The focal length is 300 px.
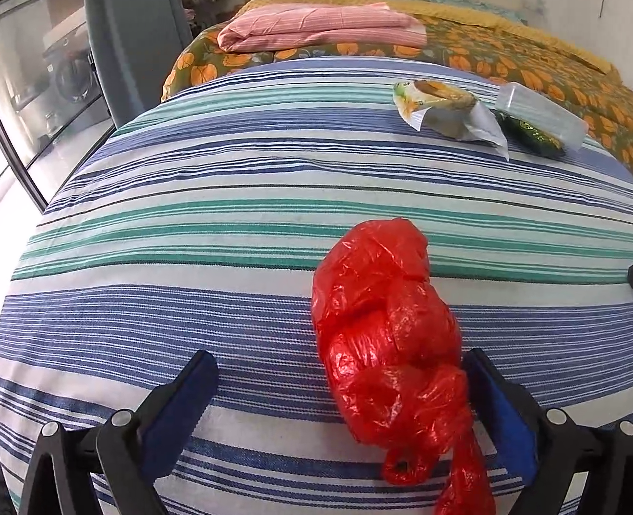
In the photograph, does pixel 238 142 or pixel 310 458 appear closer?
pixel 310 458

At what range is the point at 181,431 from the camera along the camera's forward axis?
75 millimetres

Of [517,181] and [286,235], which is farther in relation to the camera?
[517,181]

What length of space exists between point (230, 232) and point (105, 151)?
0.23 metres

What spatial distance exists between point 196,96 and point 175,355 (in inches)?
12.73

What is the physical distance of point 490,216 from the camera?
6.23 inches

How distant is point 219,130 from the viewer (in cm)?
24.0

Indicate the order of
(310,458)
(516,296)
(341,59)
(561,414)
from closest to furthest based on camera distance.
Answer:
(561,414) < (310,458) < (516,296) < (341,59)

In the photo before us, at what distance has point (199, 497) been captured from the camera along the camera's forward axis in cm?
7.9

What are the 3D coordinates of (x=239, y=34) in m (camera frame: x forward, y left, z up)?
(0.389, 0.138, 0.377)

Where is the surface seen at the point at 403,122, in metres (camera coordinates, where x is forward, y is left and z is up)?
(0.231, -0.072, 0.117)

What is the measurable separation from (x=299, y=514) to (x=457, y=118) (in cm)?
25.6

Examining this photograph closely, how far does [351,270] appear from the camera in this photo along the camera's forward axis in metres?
0.10

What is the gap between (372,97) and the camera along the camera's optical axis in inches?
10.64

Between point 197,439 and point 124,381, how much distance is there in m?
0.05

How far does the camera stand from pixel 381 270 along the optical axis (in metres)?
0.10

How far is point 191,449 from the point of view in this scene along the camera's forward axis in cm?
9.2
